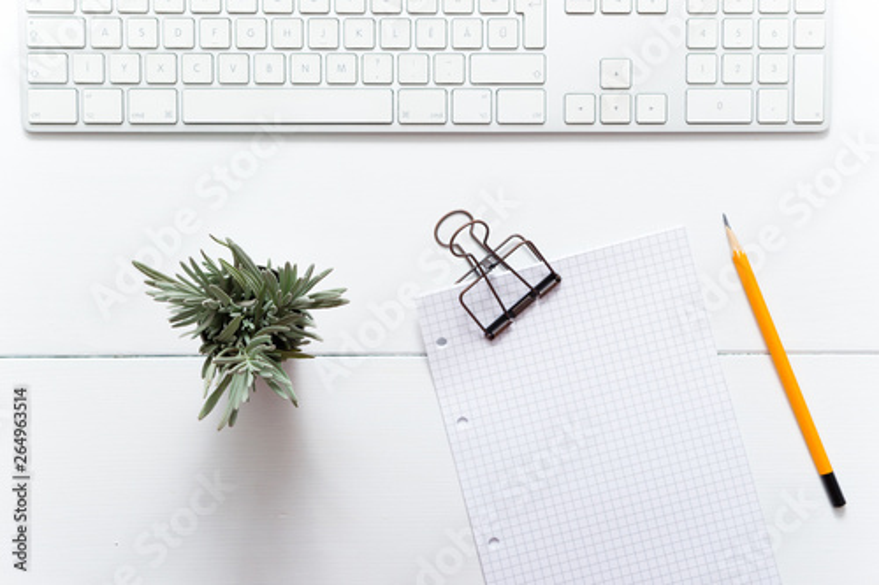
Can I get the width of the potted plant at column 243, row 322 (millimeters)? ~96 millimeters
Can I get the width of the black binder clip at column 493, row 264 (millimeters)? ~48 millimeters
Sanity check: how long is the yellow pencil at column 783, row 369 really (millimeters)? ~165 millimeters
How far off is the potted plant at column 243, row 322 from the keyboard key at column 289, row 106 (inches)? ~4.8 inches
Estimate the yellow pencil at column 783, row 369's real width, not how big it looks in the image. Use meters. ~0.007 meters
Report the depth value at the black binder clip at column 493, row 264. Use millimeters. ~483 millimeters
